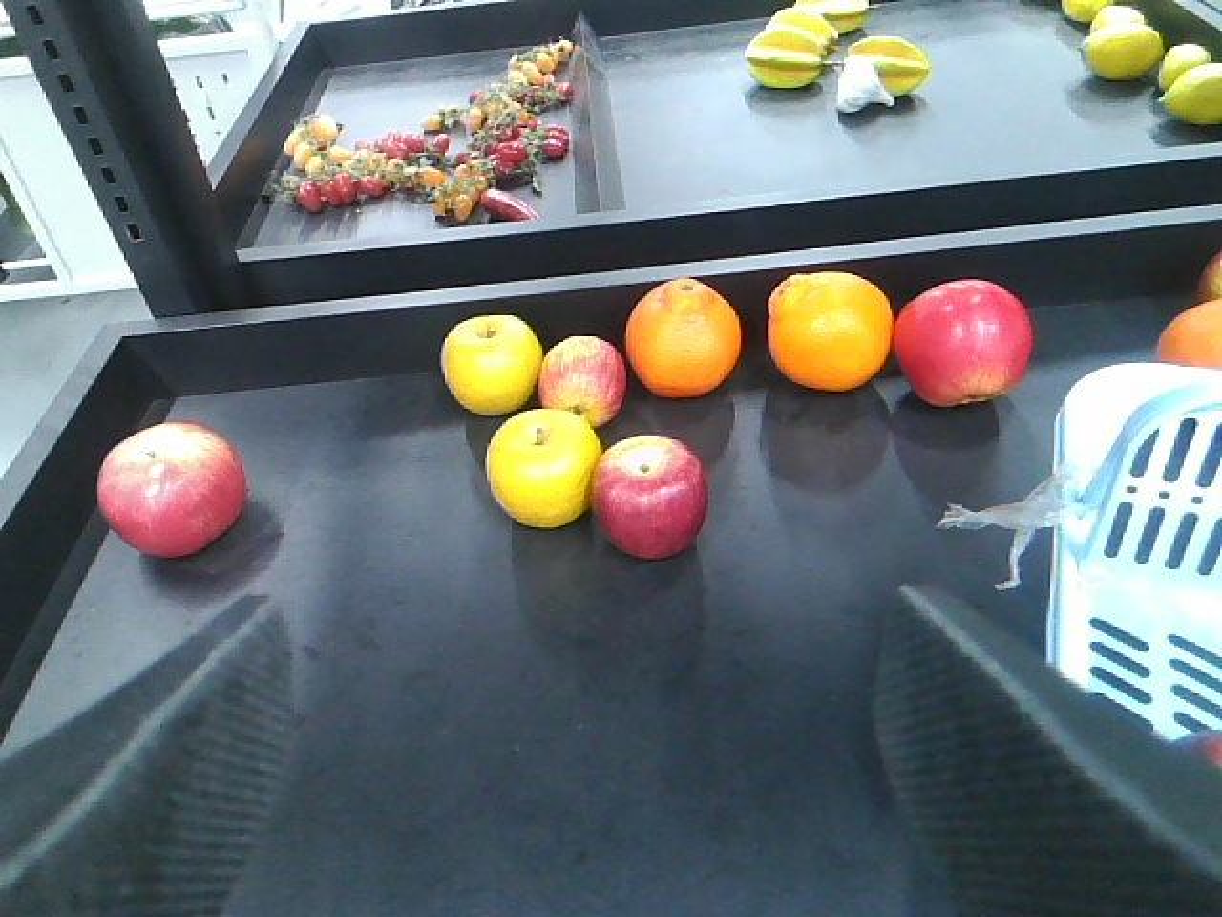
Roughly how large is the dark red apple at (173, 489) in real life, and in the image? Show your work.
Real span ≈ 8.8 cm
Edges: (137, 435), (209, 543)
Span in the image = √((209 - 137)² + (543 - 435)²) = 130 px
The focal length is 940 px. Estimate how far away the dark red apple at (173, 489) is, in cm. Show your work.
Distance from the camera = focal length · real span / span in the image = 940 · 8.8 / 130 = 63.6 cm
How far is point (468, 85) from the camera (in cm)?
132.1
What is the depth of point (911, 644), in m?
0.10
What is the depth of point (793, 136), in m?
1.09
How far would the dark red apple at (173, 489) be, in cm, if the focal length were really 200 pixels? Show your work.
Distance from the camera = focal length · real span / span in the image = 200 · 8.8 / 130 = 13.5 cm
